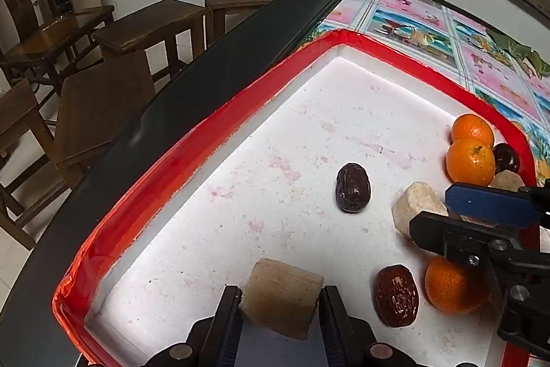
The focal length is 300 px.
which direction does the pale cane chunk at pixel <283, 305> need to be dragged to reach the redder date at pixel <396, 295>, right or left? right
Would a person carrying the redder date at pixel <396, 295> over to the tray at pixel <208, 127> have to move it toward the right or the left side of the photo? left
Up or down: where is the tray at pixel <208, 127> in the image relative to the pale cane chunk at pixel <283, 305>? up
Is the pale cane chunk at pixel <283, 305> thinner than 0.059 m across? Write 1 for yes and 0 for no. 1
